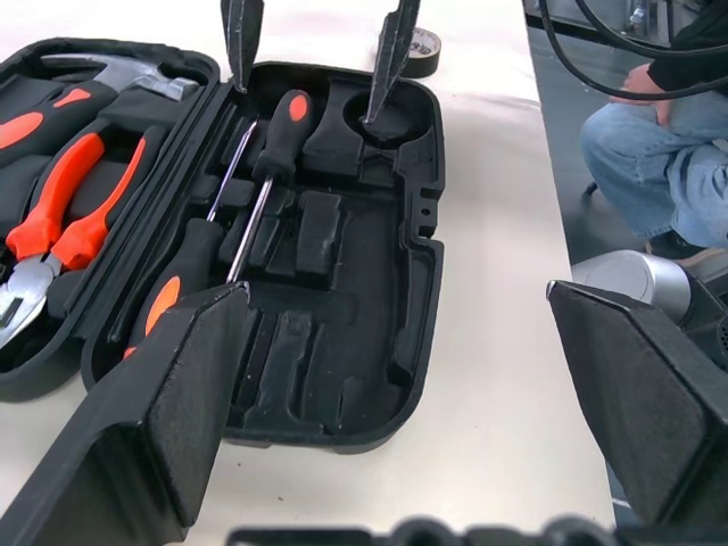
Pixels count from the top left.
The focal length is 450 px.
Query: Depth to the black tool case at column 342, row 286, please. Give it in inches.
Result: 9 inches
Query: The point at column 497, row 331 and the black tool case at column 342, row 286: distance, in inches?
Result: 3 inches
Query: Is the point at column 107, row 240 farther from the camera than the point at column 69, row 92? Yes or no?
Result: no
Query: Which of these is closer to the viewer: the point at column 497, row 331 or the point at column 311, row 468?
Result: the point at column 311, row 468
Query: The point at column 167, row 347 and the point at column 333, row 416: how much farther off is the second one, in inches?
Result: 5 inches
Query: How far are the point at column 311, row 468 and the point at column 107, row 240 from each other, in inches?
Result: 6 inches
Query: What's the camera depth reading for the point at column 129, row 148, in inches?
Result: 11 inches
